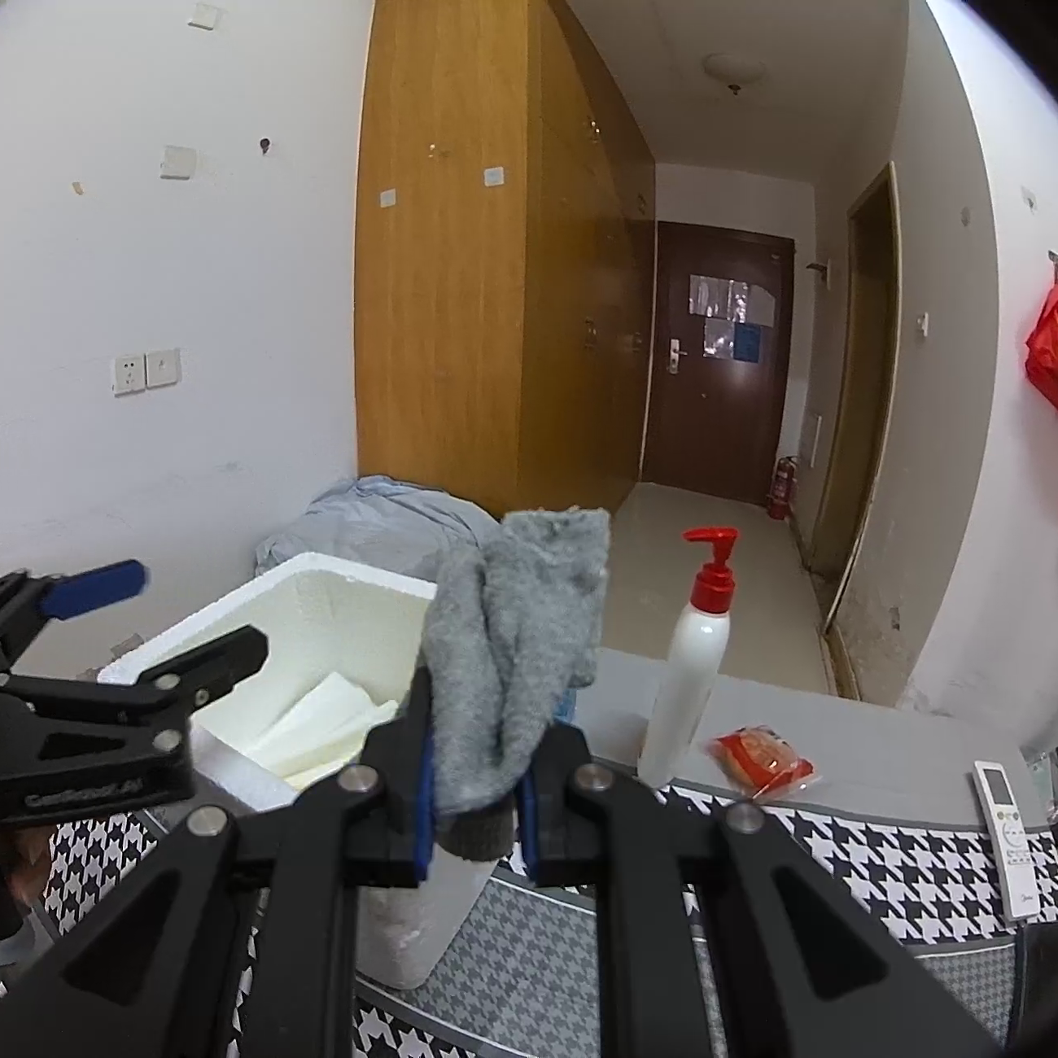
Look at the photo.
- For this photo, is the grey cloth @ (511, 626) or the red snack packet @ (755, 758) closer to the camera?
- It looks like the grey cloth is nearer.
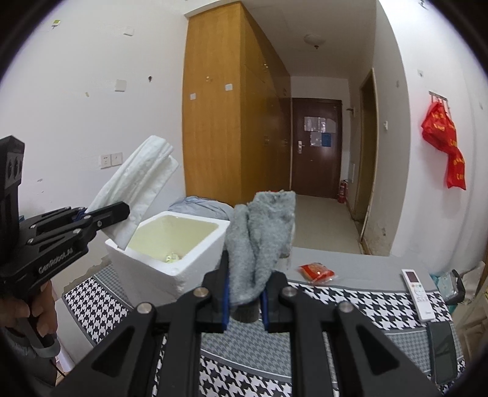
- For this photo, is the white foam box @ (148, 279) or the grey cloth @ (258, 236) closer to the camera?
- It looks like the grey cloth is nearer.
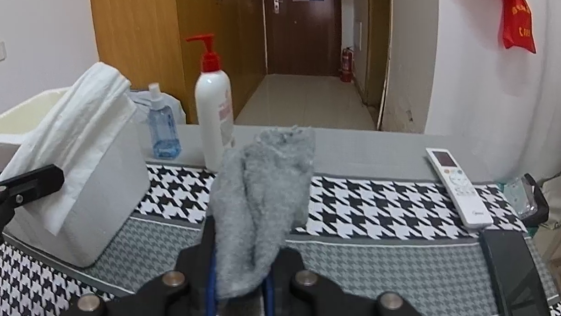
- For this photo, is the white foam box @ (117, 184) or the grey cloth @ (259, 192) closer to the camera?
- It looks like the grey cloth is nearer.
